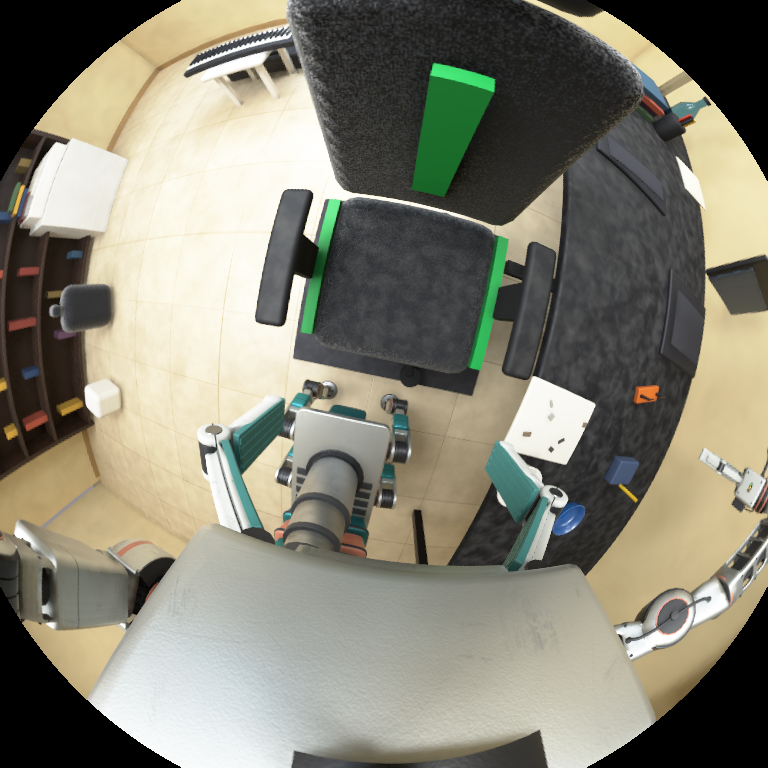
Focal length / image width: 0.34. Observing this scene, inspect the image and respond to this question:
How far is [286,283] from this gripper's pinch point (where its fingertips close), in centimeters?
49.3

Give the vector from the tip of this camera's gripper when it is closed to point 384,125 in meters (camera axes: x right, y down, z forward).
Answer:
(-0.003, -0.505, 0.141)

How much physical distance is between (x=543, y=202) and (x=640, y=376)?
111.4 cm

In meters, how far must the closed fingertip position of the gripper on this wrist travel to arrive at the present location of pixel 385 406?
1.096

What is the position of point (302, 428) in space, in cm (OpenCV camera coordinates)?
(-25.6, 14.0, 78.6)

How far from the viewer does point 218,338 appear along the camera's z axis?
1.275 meters

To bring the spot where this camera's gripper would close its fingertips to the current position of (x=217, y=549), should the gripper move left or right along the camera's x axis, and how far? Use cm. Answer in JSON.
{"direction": "left", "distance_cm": 3.7}

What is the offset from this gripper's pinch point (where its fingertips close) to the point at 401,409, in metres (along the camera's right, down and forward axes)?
(0.064, 0.065, 0.853)

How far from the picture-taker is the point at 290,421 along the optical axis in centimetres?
86.7

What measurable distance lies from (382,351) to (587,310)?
1.964 feet

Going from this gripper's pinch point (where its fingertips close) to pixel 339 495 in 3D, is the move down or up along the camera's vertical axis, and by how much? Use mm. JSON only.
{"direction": "down", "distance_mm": 255}

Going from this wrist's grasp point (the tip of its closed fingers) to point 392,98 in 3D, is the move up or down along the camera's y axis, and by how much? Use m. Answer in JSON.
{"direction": "up", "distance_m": 0.493}

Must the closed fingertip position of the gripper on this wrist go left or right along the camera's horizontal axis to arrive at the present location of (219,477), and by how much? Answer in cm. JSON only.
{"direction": "left", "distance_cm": 6.9}

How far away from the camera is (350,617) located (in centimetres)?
3.1

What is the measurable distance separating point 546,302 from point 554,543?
0.831 meters

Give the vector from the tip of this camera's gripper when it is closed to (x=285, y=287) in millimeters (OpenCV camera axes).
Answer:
(-224, -250, 359)

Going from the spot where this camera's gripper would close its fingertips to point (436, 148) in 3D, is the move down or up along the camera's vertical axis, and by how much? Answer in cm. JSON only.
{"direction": "up", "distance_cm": 44.6}

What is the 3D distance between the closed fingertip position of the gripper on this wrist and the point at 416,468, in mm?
1362

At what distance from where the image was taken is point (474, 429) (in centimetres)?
136.9

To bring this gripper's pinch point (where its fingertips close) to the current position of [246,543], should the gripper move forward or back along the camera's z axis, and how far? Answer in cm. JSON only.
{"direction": "back", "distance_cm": 12.8}
